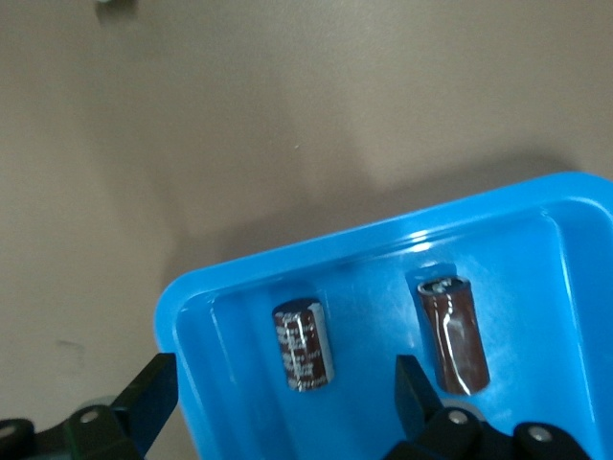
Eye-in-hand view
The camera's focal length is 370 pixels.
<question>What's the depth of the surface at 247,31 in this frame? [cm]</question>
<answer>21.1cm.</answer>
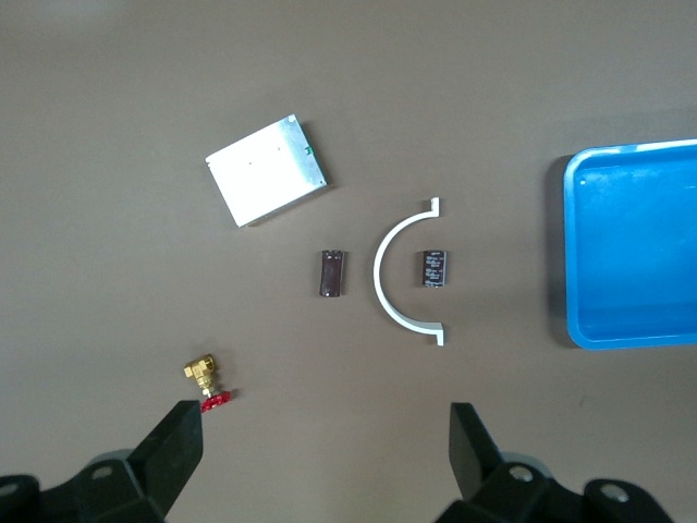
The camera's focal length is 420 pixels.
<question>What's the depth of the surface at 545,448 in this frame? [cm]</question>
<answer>61.0cm.</answer>
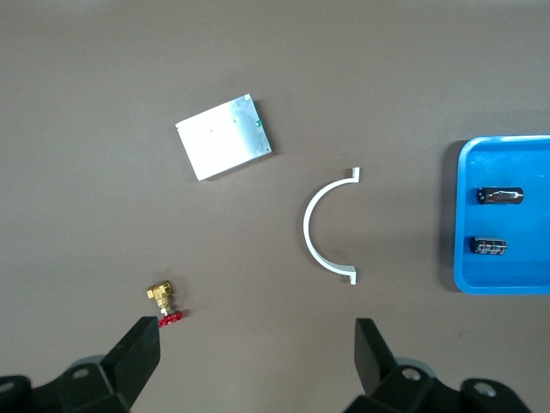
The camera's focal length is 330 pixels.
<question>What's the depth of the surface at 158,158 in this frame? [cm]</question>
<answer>58.2cm.</answer>
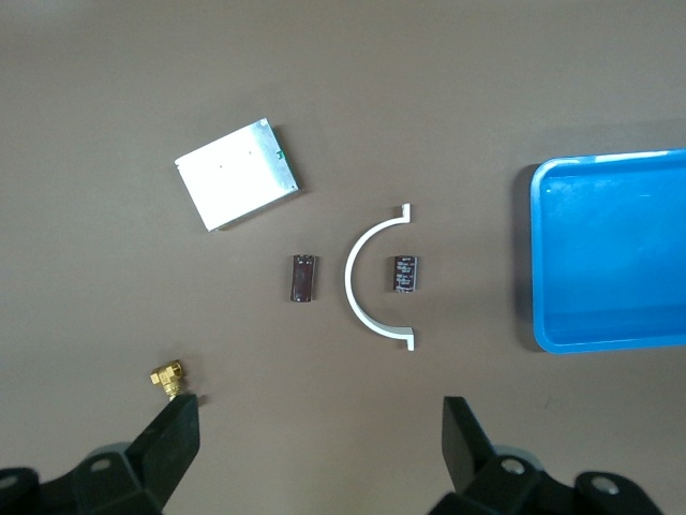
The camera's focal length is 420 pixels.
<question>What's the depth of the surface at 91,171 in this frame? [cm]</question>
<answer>56.4cm.</answer>
